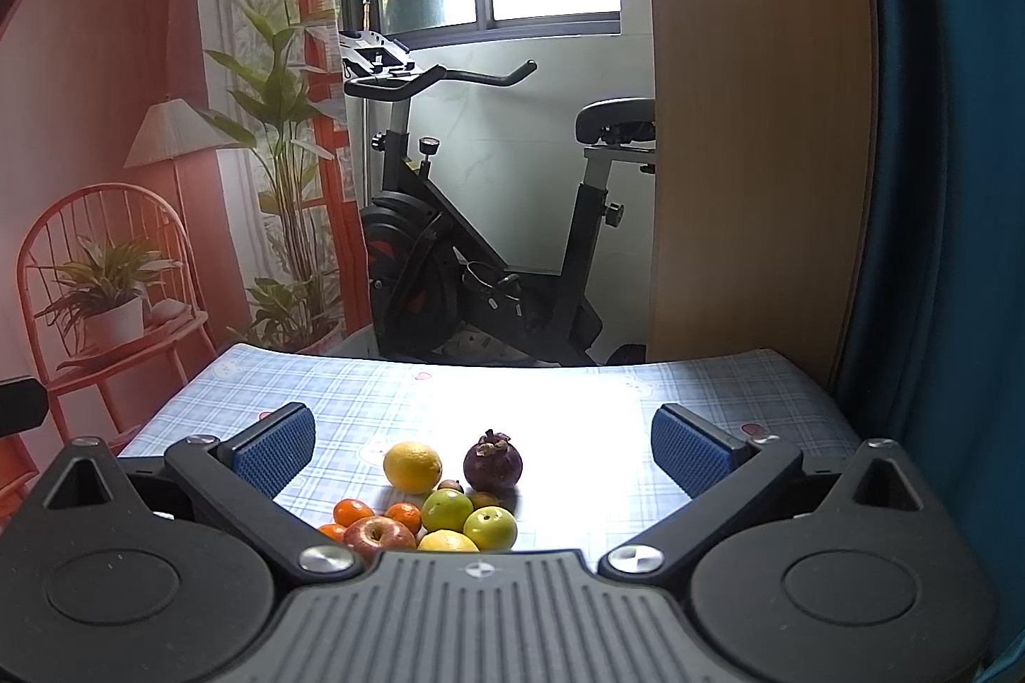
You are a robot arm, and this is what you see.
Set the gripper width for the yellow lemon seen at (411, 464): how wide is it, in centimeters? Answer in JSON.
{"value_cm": 5.9}
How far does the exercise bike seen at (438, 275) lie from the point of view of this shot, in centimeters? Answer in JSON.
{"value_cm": 143.5}
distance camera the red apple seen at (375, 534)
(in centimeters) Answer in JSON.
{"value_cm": 40.1}
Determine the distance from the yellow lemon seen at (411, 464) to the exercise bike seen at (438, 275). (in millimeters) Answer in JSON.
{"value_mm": 964}
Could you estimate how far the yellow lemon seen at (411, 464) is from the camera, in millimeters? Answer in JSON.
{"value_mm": 491}
